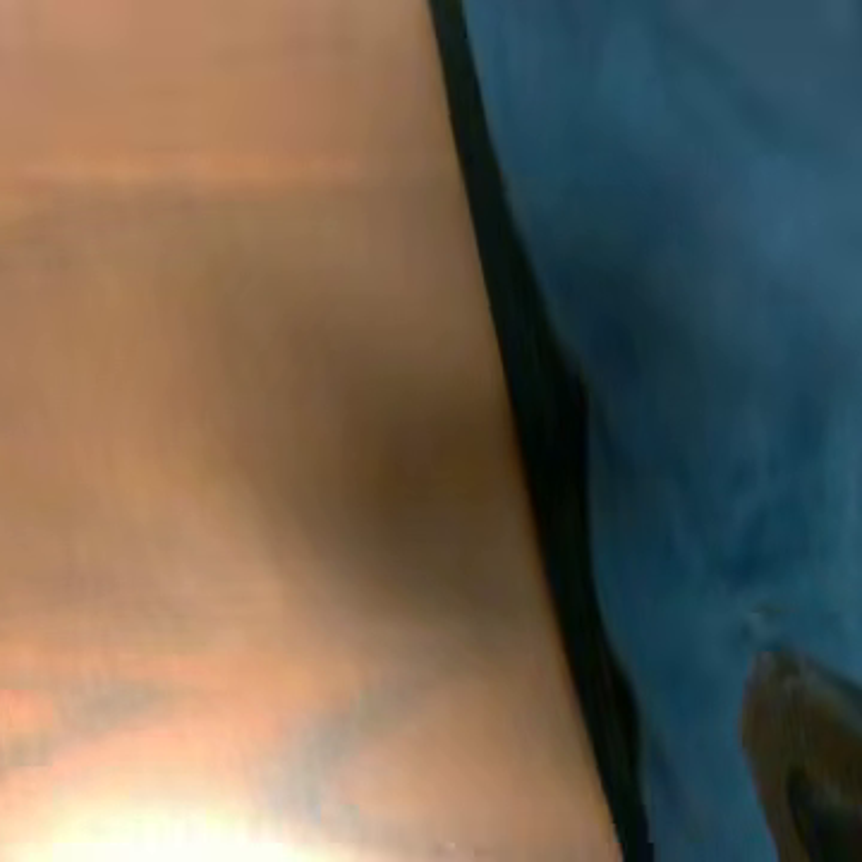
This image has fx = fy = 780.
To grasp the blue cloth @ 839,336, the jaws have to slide right.
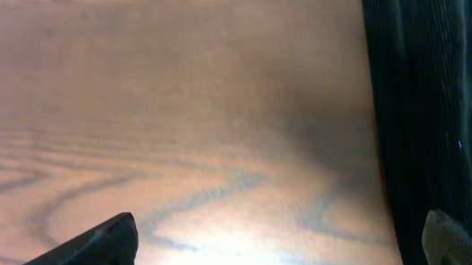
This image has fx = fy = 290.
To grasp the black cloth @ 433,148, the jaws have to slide right.
